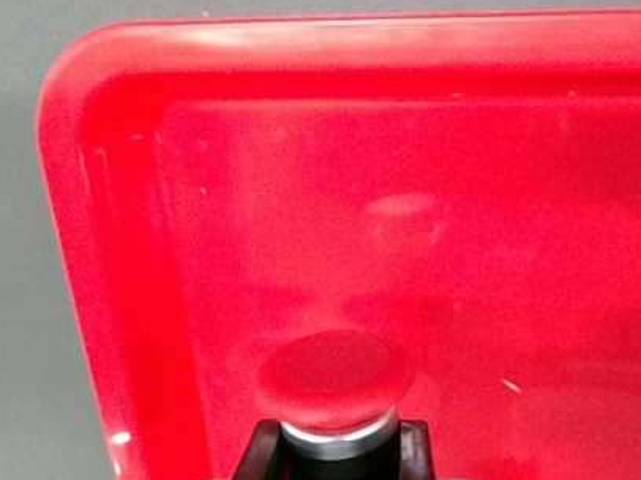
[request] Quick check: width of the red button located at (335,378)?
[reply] 3.6 centimeters
